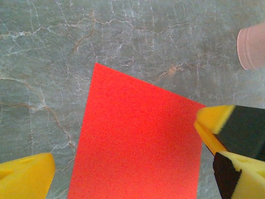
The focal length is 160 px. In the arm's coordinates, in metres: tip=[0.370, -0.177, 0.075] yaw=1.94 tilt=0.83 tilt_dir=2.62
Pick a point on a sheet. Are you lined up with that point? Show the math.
Sheet: pixel (136, 141)
Spot straight below the gripper: (87, 142)
Offset right in the picture ≈ 0.055 m
Offset up in the picture ≈ -0.007 m
Picture right, in the arm's axes = (cos(yaw), sin(yaw)) = (cos(1.94), sin(1.94)) = (-0.361, 0.933)
Picture up, in the arm's axes = (-sin(yaw), cos(yaw)) = (-0.933, -0.361)
Move = offset right × picture right + offset up × picture up = 0.055 × (-0.361, 0.933) + (-0.007) × (-0.933, -0.361) = (-0.013, 0.054) m
Target = tip + move = (0.370, -0.177) + (-0.013, 0.054) = (0.357, -0.123) m
Distance to move = √((-0.013)² + 0.054²) = 0.056 m
Lined up (within 0.02 m)? 0.056 ≥ 0.02, so no
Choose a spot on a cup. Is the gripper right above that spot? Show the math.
Cup: pixel (252, 45)
Spot straight below the gripper: (87, 142)
Offset right in the picture ≈ 0.332 m
Offset up in the picture ≈ 0.145 m
Picture right, in the arm's axes = (cos(yaw), sin(yaw)) = (cos(1.94), sin(1.94)) = (-0.361, 0.933)
Picture up, in the arm's axes = (-sin(yaw), cos(yaw)) = (-0.933, -0.361)
Move = offset right × picture right + offset up × picture up = 0.332 × (-0.361, 0.933) + 0.145 × (-0.933, -0.361) = (-0.255, 0.257) m
Target = tip + move = (0.370, -0.177) + (-0.255, 0.257) = (0.115, 0.080) m
Distance to move = √((-0.255)² + 0.257²) = 0.362 m
Lined up (within 0.02 m)? 0.362 ≥ 0.02, so no
